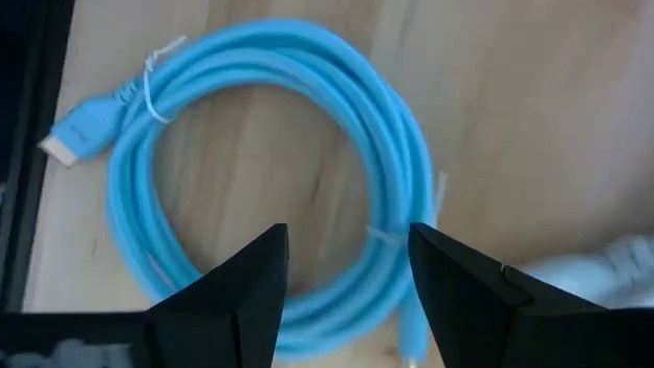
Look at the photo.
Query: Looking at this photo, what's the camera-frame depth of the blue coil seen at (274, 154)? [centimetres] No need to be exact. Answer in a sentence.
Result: Along the camera's viewing axis, the blue coil seen at (274, 154) is 15 cm out.
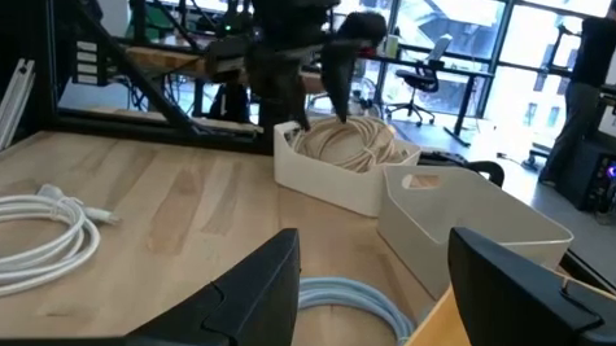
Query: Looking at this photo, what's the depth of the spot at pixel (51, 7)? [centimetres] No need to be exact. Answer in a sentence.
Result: Along the camera's viewing axis, the spot at pixel (51, 7) is 65 cm out.
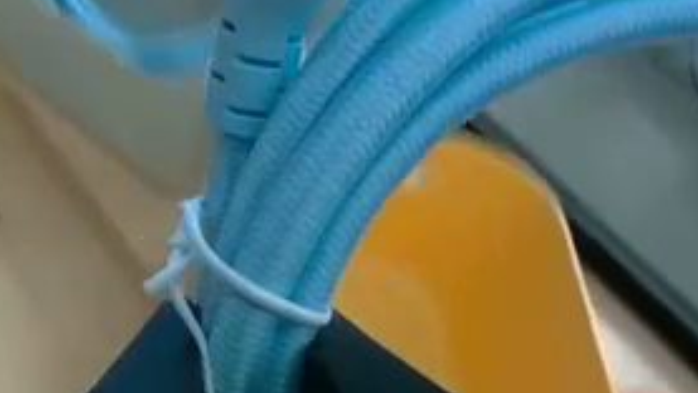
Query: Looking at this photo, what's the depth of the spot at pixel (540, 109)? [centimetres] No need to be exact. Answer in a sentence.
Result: Along the camera's viewing axis, the spot at pixel (540, 109) is 241 cm out.
